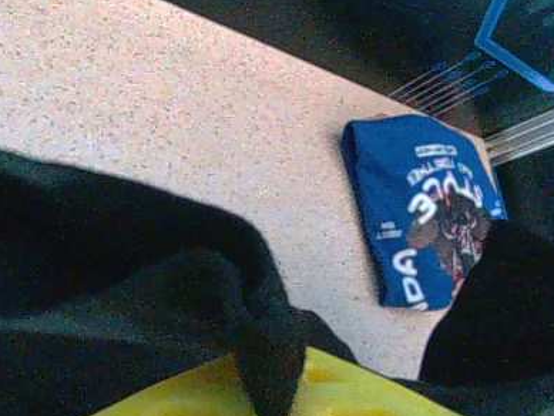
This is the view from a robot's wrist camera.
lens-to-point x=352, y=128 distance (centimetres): 62.6
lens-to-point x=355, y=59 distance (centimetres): 67.2
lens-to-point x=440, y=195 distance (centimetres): 65.1
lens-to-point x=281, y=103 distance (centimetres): 60.6
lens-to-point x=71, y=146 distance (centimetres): 42.0
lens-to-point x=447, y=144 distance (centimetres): 68.4
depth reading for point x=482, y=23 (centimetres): 63.2
